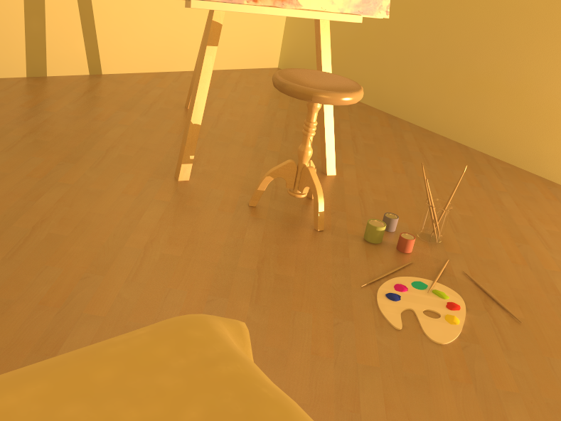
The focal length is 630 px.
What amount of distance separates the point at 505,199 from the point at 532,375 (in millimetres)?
1423

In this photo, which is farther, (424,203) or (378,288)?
(424,203)

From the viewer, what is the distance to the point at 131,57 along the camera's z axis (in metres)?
4.07

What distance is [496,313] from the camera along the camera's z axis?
2.13 meters

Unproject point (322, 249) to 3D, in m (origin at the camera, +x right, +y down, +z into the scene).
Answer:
(0.15, 0.15, 2.33)

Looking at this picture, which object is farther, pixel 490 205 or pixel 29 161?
pixel 490 205

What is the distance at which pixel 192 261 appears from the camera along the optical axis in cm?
211

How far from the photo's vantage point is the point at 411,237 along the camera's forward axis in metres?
2.43

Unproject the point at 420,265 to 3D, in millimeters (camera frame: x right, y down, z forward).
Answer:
(517, 203, 2351)

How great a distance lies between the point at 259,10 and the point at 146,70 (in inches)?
72.0

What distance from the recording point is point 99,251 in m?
2.06

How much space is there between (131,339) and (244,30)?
3870 millimetres

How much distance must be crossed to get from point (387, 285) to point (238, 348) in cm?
117

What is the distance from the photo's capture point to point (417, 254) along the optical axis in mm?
2429

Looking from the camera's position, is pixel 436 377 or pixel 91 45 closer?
pixel 436 377

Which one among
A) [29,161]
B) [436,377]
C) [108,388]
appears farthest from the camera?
[29,161]

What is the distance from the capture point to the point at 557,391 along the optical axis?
5.93 ft

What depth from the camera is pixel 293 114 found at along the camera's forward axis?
3864mm

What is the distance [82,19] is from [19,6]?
381 mm

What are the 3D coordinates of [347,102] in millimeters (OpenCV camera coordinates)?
(240, -390, 2268)

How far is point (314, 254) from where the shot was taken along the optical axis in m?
2.29

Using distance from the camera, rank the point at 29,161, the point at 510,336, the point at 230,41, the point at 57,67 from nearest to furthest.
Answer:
the point at 510,336 < the point at 29,161 < the point at 57,67 < the point at 230,41

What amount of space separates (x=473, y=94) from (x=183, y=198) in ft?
6.76
